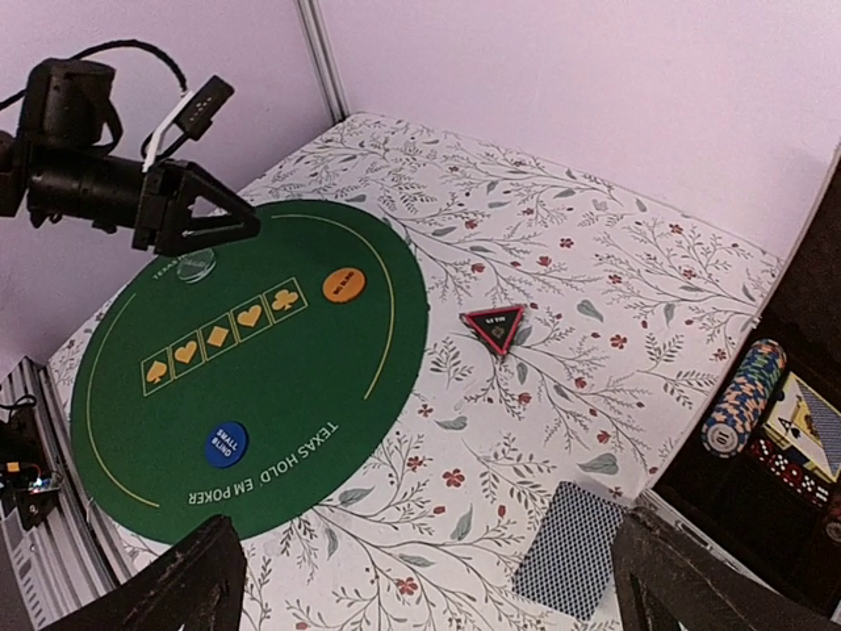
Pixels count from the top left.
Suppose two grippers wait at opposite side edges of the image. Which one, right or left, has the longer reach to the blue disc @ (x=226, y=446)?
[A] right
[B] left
A

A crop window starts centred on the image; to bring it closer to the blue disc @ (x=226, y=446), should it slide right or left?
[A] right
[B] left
B

